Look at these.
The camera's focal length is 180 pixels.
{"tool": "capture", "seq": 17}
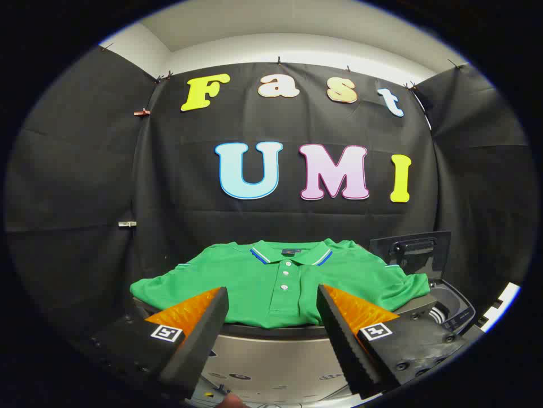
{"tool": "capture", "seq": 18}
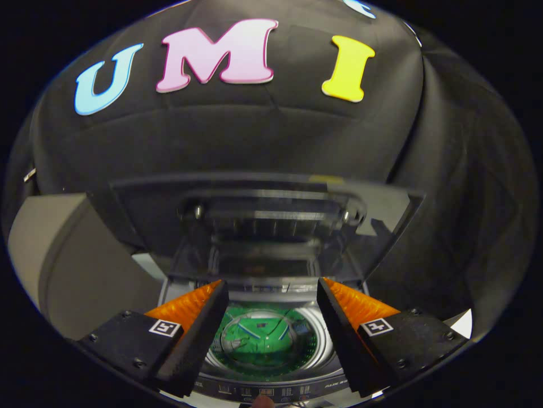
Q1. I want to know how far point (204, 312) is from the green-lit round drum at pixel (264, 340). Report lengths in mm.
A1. 720 millimetres

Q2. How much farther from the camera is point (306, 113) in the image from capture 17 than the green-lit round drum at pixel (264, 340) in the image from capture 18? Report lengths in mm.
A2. 288 millimetres

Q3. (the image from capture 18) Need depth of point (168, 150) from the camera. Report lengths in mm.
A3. 535 millimetres

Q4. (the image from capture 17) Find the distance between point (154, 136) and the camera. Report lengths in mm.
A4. 782 millimetres

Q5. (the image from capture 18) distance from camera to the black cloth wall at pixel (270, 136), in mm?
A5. 560 millimetres

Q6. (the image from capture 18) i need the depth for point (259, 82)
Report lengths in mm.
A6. 426 millimetres

